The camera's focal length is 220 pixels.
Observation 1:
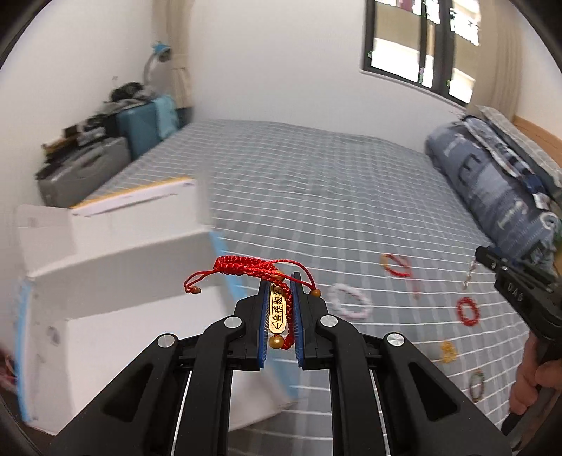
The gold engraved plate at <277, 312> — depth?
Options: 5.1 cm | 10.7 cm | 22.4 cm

10.7 cm

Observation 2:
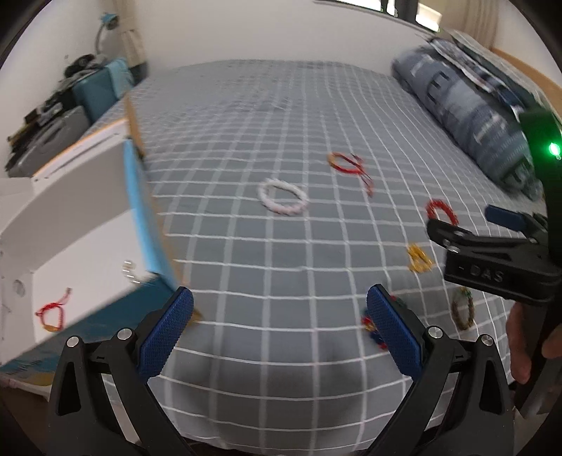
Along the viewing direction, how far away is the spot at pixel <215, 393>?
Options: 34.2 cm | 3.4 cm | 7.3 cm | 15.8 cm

15.8 cm

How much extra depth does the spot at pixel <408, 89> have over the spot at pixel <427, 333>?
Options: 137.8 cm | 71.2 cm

71.2 cm

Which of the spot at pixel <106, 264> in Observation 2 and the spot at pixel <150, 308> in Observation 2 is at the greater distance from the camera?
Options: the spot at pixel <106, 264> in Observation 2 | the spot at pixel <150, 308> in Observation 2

the spot at pixel <106, 264> in Observation 2

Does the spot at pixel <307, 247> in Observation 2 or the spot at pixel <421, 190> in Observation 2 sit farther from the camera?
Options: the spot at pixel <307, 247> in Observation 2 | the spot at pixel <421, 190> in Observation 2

the spot at pixel <421, 190> in Observation 2

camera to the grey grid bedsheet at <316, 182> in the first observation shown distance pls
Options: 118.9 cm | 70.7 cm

70.7 cm

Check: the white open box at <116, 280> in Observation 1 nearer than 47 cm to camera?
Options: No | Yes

Yes

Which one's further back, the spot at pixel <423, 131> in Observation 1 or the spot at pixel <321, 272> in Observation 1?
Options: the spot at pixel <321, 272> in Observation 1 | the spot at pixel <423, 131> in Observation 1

the spot at pixel <423, 131> in Observation 1

